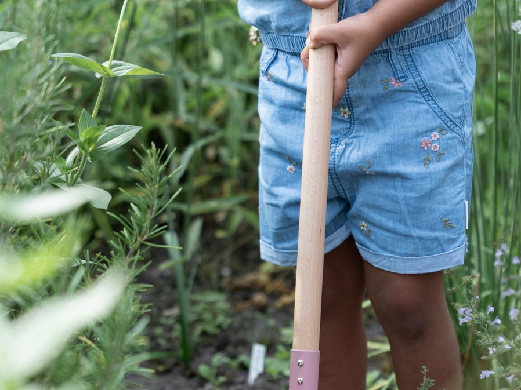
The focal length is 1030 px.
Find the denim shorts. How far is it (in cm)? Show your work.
Location: (377, 155)
Opposite edges: (264, 258), (473, 63)
Size in the image = sqrt((473 - 264)**2 + (258 - 63)**2) = 286 px
Physical size ~ 30.0 cm
Distance from the camera = focal length * physical size / size in the image = 1030 * 30.0 / 286 = 108.0 cm
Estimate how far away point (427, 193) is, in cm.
106.8
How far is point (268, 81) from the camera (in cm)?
113.3
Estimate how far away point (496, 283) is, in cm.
129.2
